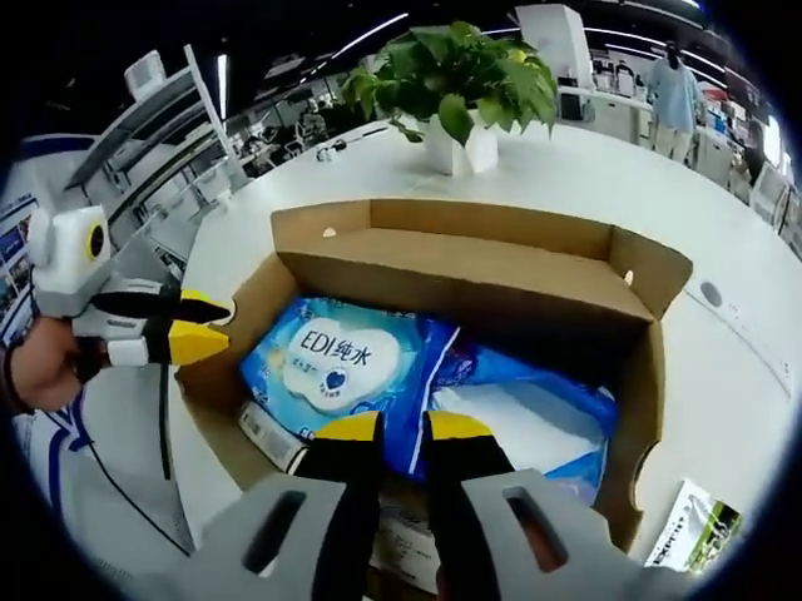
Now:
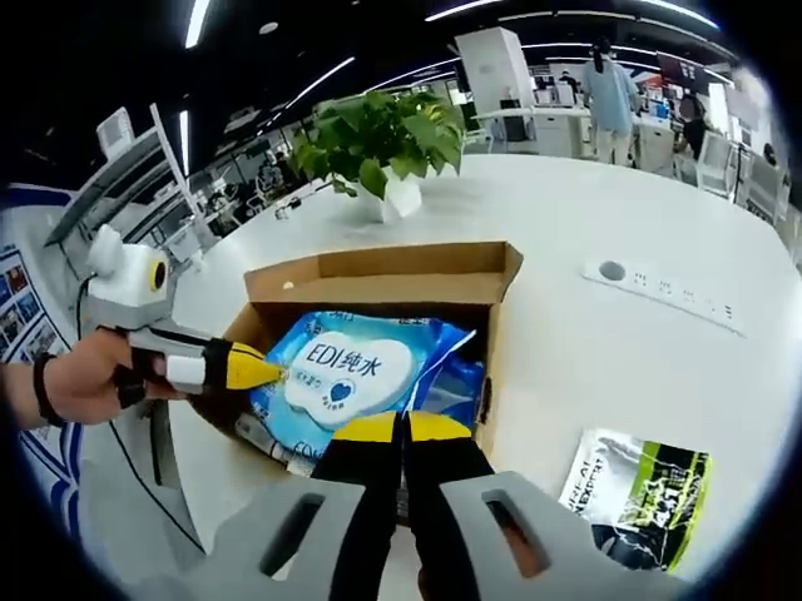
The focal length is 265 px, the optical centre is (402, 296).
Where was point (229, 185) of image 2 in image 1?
[269, 128]
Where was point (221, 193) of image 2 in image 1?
[258, 136]
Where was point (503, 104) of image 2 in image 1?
[560, 81]
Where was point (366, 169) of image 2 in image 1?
[448, 107]
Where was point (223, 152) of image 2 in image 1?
[263, 97]
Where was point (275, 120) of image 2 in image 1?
[319, 69]
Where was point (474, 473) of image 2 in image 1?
on the gripper
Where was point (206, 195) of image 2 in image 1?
[242, 139]
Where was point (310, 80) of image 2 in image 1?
[359, 32]
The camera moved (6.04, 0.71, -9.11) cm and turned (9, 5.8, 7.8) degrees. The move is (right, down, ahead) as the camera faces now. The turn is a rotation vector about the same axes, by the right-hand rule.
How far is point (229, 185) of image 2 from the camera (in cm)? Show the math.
Same point in image 1: (269, 128)
Lens distortion: too large to triangulate
Depth ≈ 444.3 cm
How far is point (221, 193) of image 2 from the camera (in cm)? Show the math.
Same point in image 1: (258, 136)
Lens distortion: too large to triangulate
Depth ≈ 434.1 cm
